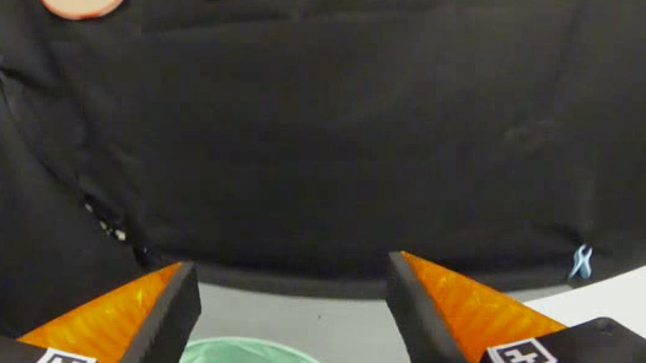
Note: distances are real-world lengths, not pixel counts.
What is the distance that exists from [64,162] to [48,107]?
199 millimetres

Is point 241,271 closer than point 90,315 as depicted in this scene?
No

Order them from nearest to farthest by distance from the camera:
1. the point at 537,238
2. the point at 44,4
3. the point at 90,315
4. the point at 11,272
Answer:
the point at 90,315 < the point at 44,4 < the point at 11,272 < the point at 537,238

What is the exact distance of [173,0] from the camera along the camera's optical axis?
2.187 feet

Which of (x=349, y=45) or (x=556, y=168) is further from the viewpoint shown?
(x=556, y=168)

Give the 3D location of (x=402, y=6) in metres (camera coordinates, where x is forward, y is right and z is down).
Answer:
(0.671, 0.161, -0.372)

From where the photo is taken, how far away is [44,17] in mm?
689

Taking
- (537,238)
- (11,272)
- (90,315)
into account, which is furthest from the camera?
(537,238)

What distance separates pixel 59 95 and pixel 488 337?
1.063 m

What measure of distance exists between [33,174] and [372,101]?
3.129 feet

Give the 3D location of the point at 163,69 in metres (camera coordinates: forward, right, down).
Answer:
(0.768, -0.347, -0.269)

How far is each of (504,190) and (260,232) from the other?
669mm

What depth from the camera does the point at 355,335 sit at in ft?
3.765

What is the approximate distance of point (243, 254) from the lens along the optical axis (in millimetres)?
1176

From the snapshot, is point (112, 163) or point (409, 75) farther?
point (112, 163)

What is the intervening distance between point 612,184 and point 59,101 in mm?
1578

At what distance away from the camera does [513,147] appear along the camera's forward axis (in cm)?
87.0

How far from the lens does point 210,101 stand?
81.6 centimetres

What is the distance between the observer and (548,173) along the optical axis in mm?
918

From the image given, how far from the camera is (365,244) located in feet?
3.599

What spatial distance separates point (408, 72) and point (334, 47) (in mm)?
164

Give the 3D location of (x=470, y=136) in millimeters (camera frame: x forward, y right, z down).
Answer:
(852, 341, -103)

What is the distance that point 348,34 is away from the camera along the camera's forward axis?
2.330 ft
